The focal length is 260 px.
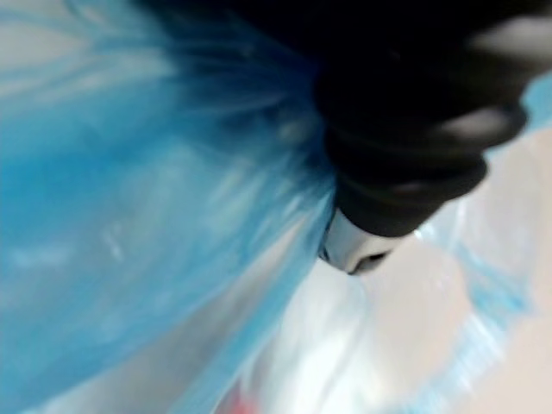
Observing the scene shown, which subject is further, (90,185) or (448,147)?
(90,185)

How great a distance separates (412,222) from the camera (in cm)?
6.2

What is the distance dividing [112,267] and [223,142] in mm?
84

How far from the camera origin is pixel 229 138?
138 millimetres

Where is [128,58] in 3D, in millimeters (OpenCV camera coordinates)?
(-81, -81, 135)

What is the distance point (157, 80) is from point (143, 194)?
0.198ft

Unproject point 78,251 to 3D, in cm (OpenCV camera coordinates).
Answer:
(-9.9, 1.8, 12.6)

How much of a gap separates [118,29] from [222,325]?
0.162 meters

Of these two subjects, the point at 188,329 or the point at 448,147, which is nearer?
the point at 448,147

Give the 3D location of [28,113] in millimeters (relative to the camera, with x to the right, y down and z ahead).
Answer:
(-125, -49, 125)

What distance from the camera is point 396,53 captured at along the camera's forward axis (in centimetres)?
3.8

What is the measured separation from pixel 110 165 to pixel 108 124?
21 mm

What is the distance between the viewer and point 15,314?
10.9 centimetres

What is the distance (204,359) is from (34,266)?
90 mm

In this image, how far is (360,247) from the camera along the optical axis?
2.94 inches

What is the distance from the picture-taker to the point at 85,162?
132mm

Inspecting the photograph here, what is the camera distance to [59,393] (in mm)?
101

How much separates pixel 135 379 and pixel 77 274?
56 millimetres

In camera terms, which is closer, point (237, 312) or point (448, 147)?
point (448, 147)

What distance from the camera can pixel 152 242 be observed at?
0.135m

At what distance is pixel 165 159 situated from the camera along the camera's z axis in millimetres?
140
